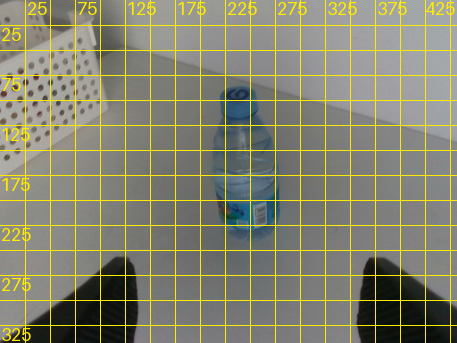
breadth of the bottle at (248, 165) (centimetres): 6.0
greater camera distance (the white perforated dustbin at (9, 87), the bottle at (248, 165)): white perforated dustbin
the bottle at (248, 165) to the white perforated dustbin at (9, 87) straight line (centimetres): 32.3
